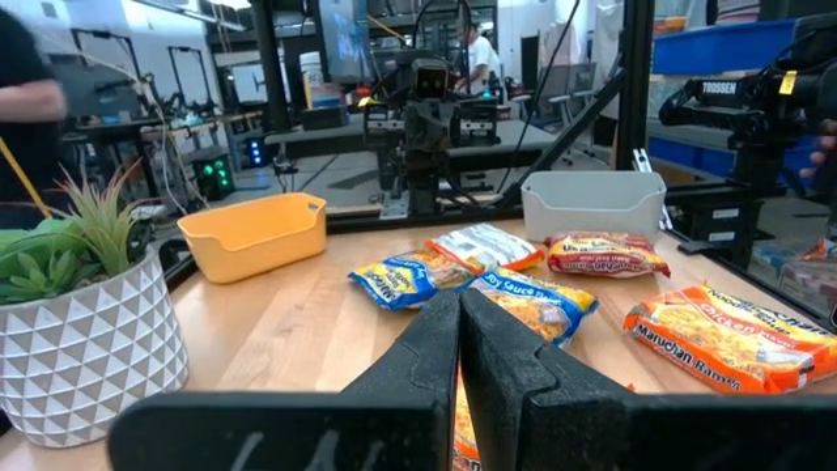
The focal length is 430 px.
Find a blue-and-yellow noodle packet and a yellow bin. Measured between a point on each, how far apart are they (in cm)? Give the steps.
Blue-and-yellow noodle packet: pixel (402, 280), depth ≈ 48.5 cm
Yellow bin: pixel (283, 241), depth ≈ 61.3 cm
Offset across the image ≈ 18.4 cm
Depth offset = 61.3 − 48.5 = 12.8 cm
Total distance = √(offset across the image² + depth offset²) = √(18.4² + 12.8²) = 22.4 cm
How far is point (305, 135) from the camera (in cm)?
110.1
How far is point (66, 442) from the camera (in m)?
0.32
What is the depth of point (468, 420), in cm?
27.5
